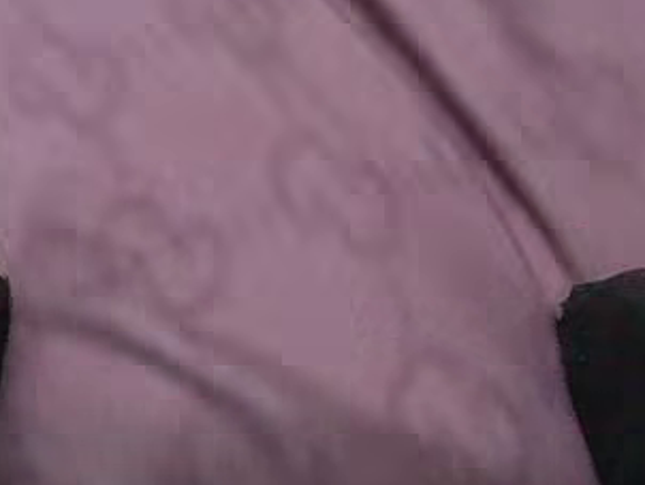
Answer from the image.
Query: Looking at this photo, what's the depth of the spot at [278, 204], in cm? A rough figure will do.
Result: roughly 11 centimeters
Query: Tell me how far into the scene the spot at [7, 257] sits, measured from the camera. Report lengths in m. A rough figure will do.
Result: roughly 0.10 meters
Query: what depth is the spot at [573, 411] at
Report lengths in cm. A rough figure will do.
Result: roughly 10 centimeters
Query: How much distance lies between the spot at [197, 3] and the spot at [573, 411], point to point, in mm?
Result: roughly 68 millimeters
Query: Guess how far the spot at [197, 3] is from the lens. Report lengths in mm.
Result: roughly 113 millimeters
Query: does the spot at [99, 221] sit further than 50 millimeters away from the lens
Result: yes
